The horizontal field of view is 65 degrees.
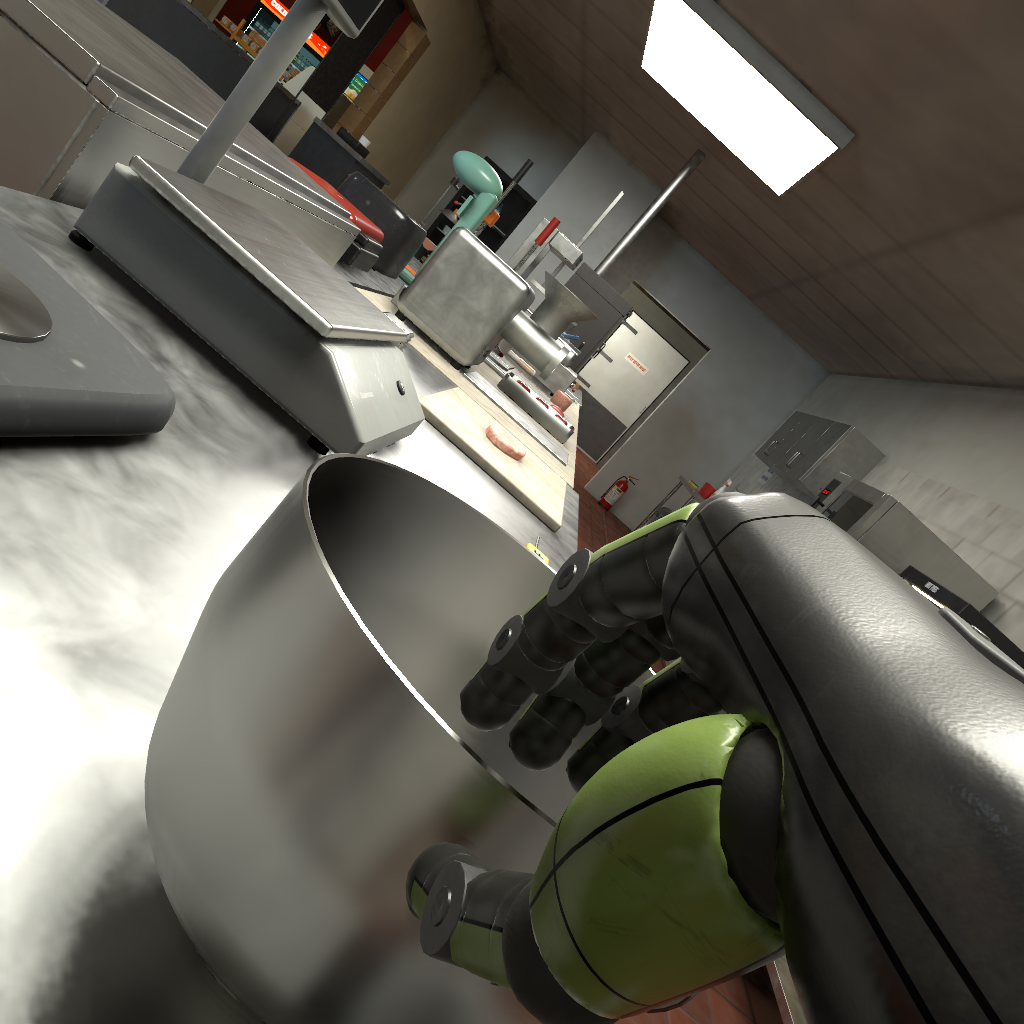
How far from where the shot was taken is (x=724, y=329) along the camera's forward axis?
8.84 metres

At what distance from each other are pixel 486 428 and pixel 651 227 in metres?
8.00

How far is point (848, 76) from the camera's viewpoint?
345.1 cm

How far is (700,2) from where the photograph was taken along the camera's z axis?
12.383 ft

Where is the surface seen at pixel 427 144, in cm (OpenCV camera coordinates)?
(-89.4, -388.6, 847.9)

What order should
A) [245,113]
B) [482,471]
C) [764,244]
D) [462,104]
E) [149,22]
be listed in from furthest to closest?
[462,104]
[764,244]
[149,22]
[482,471]
[245,113]

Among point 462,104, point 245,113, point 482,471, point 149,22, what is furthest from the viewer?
point 462,104

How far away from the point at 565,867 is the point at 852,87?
4.16m

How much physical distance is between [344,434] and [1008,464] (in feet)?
15.58

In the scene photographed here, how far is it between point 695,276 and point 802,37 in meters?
5.37

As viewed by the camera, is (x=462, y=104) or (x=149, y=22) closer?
(x=149, y=22)

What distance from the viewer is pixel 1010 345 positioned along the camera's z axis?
14.885 feet

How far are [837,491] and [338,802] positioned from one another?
14.210 feet

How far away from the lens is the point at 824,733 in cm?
8.6

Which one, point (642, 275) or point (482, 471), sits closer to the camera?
point (482, 471)

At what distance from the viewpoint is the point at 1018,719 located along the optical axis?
7.8 centimetres

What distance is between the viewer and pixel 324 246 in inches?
61.81

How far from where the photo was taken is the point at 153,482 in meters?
0.50

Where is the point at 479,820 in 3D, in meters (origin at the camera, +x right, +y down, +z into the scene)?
(-0.008, 0.072, 0.186)

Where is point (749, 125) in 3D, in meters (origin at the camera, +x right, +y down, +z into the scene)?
(1.308, -2.129, 4.416)

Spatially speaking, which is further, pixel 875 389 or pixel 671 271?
pixel 671 271

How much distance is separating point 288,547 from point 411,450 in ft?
2.66

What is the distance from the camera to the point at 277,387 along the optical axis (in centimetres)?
74.3
